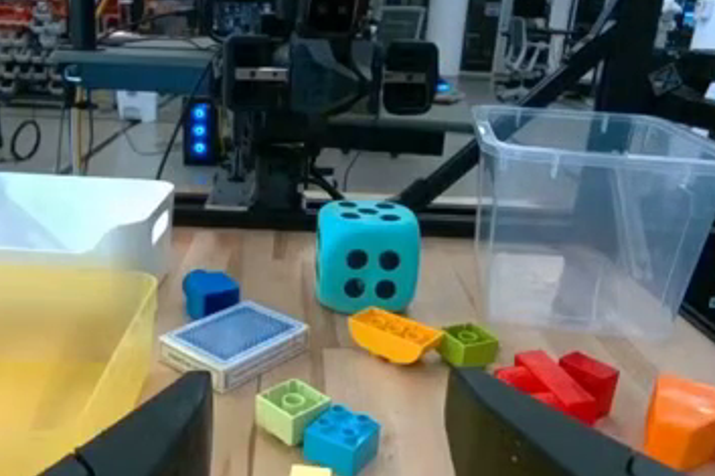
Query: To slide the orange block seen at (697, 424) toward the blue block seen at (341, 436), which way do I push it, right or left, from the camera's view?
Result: left
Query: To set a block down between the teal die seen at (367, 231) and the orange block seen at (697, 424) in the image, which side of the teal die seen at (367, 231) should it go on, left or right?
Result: right
